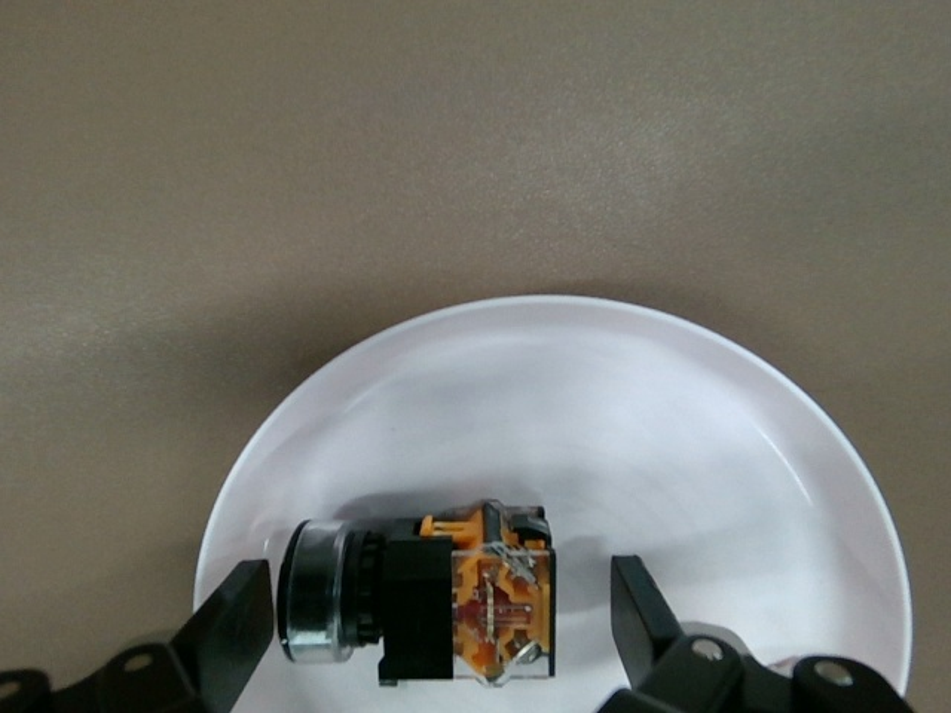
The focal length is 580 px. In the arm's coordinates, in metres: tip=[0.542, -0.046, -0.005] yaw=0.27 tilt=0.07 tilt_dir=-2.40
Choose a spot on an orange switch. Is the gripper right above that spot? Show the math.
Orange switch: pixel (424, 597)
Going straight down, the gripper lands at: (441, 568)
Error right in the picture ≈ -0.001 m
Error up in the picture ≈ 0.005 m, ignoring height (the point only appears below the landing spot because of the viewpoint)
Picture right, in the arm's axes = (cos(yaw), sin(yaw)) = (cos(0.27), sin(0.27)) = (0.964, 0.267)
Picture up, in the arm's axes = (-sin(yaw), cos(yaw)) = (-0.267, 0.964)
Move = error right · picture right + error up · picture up = -0.001 · (0.964, 0.267) + 0.005 · (-0.267, 0.964) = (-0.002, 0.005) m
New position = tip + move = (0.542, -0.046) + (-0.002, 0.005) = (0.540, -0.041) m
Length of the move = √((-0.002)² + 0.005²) = 0.005 m
Lined up (within 0.02 m)? 0.005 < 0.02, so yes
